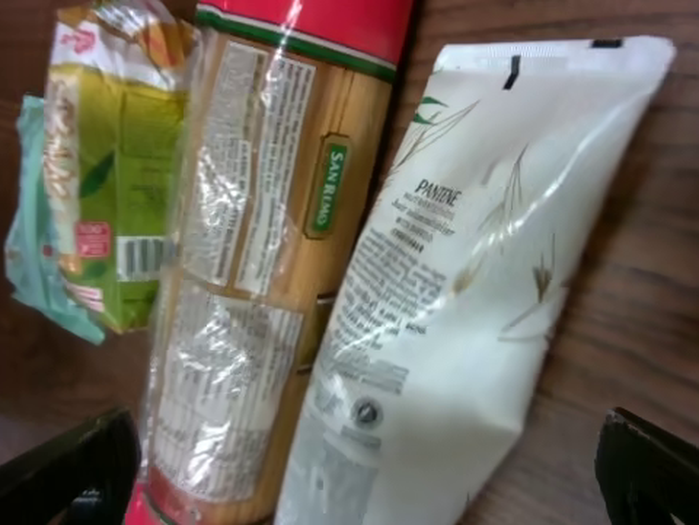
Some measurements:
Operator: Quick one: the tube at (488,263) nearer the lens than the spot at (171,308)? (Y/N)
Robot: Y
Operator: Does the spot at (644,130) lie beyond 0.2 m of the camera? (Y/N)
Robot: N
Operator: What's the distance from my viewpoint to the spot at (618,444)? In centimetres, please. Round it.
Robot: 9 cm.
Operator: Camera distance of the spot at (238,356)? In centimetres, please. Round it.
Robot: Roughly 17 cm.
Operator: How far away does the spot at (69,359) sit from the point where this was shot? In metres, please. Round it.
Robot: Approximately 0.32 m.
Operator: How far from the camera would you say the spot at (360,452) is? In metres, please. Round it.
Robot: The camera is 0.13 m from the spot at (360,452).
